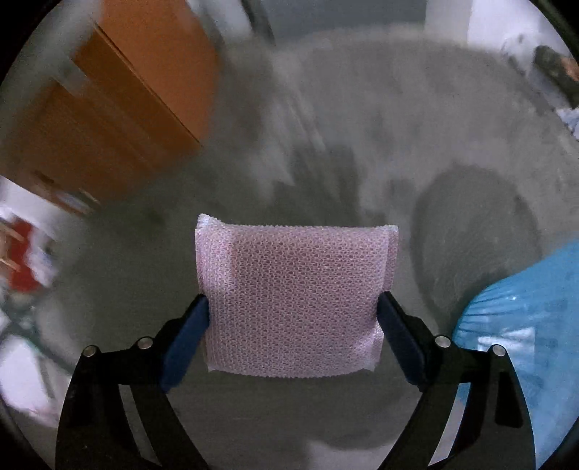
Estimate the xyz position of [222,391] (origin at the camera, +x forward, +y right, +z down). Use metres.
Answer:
(0.179, -0.072, 0.149)

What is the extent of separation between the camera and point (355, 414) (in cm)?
15.9

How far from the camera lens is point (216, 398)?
0.18 metres

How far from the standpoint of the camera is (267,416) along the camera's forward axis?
0.551 ft

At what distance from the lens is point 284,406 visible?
0.17 m

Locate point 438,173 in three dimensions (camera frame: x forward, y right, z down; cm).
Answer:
(18.4, 14.4, -6.8)

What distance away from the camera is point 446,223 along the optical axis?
180 millimetres

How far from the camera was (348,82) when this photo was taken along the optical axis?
0.673ft

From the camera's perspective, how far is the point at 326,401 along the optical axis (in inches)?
6.54

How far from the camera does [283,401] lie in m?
0.17

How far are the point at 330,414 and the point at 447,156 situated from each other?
0.28 metres

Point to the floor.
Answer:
[362,144]
